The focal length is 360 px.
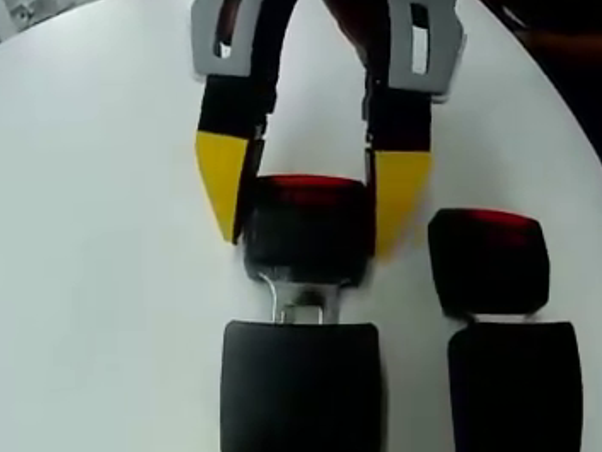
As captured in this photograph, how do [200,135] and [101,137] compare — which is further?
[101,137]

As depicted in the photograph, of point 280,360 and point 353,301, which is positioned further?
point 353,301

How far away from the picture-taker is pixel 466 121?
21.9cm

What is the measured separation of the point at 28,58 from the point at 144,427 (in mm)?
443

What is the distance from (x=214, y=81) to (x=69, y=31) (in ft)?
1.28

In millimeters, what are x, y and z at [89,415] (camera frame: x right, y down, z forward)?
(-86, 71, 112)

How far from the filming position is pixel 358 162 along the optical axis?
7.46 inches

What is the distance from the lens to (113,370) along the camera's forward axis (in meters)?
0.12

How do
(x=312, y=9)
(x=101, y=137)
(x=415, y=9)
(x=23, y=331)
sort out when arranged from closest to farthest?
1. (x=415, y=9)
2. (x=23, y=331)
3. (x=101, y=137)
4. (x=312, y=9)

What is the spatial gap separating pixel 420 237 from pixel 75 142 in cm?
21.7

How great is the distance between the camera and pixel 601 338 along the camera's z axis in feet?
0.45

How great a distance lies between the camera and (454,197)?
18.0 centimetres

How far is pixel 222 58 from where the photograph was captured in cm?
12.2

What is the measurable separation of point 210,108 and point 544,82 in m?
0.32

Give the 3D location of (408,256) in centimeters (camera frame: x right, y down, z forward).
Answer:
(4.8, 1.3, 15.7)

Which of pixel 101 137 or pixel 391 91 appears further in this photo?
pixel 101 137

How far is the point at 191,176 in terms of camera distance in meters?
0.18

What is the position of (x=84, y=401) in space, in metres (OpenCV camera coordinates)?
(-0.089, 0.067, 0.115)

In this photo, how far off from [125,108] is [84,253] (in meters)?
0.12

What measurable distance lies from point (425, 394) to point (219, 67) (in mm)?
145

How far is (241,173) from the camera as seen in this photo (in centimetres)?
13.5

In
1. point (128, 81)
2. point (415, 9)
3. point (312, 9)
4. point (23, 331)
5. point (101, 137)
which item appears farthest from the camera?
point (312, 9)

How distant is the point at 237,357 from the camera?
0.326 ft
